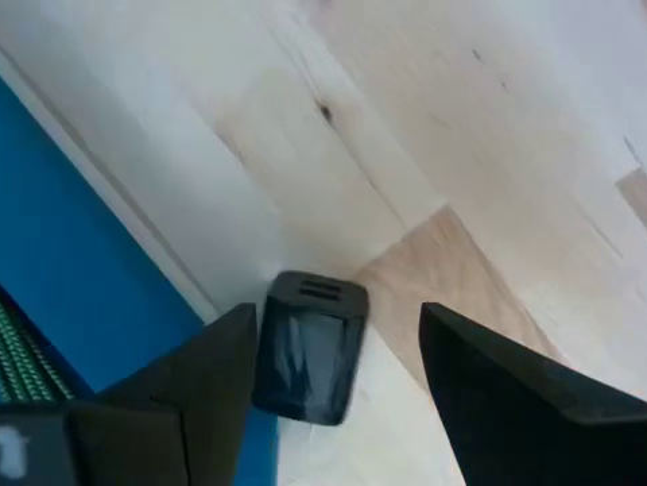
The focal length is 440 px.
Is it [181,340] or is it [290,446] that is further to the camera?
[290,446]

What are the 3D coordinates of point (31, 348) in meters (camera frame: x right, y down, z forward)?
(-0.113, 0.041, 0.163)

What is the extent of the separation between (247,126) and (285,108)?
0.047 ft

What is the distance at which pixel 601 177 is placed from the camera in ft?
0.456

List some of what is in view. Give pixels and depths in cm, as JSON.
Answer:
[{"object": "block", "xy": [310, 347], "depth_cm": 12.8}]

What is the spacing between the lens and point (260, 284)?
0.161 m

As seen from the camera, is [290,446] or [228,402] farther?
[290,446]

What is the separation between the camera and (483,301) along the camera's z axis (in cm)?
15.2

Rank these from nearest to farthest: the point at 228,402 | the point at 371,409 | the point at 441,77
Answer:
the point at 228,402 < the point at 441,77 < the point at 371,409

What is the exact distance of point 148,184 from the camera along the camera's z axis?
157 millimetres

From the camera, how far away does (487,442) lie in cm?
7.7

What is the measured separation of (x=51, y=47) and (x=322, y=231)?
0.382 feet

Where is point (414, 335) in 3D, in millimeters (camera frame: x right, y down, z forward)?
(32, 33, 158)

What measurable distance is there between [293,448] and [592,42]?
17.4 cm

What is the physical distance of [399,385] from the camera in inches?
6.42

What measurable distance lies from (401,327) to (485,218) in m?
0.048

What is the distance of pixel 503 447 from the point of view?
7.2 cm

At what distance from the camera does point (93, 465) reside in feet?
0.116
